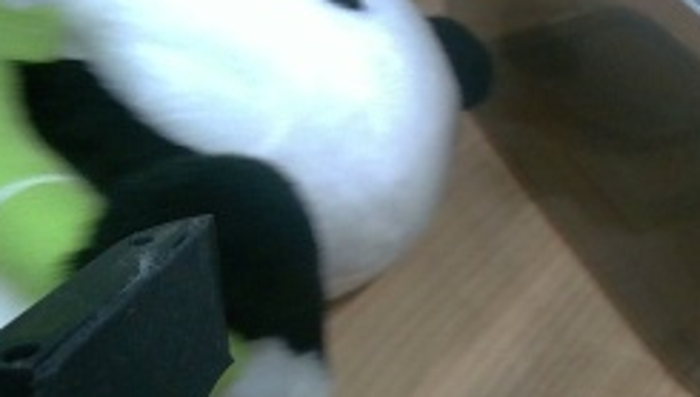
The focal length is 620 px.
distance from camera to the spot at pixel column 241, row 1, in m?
0.147

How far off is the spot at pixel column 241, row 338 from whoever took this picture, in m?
0.106

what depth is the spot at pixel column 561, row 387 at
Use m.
0.189

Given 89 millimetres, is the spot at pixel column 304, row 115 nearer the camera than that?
no

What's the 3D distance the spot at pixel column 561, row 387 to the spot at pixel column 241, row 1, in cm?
14.5

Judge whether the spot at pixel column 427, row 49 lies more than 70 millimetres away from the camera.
yes

